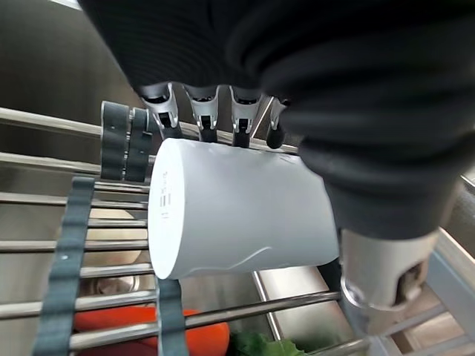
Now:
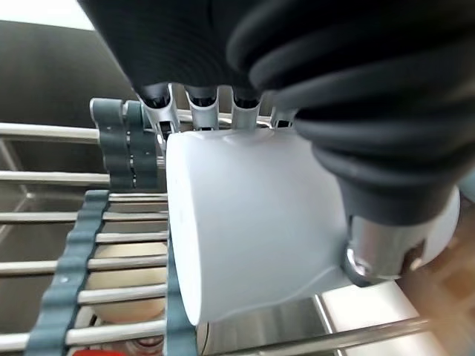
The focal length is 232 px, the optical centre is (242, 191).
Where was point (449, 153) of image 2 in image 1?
on the gripper
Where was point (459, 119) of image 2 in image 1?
on the gripper
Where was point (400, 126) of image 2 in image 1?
on the gripper
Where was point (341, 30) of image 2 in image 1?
on the gripper
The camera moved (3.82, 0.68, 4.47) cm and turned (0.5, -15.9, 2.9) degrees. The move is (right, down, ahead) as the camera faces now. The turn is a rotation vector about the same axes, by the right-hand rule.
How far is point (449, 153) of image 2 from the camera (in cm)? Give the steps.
In image 1: it moves with the camera, so can't triangulate
Depth by eye ≈ 4.7 cm
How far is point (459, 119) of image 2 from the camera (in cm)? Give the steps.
In image 1: it moves with the camera, so can't triangulate
Depth by eye ≈ 4.5 cm
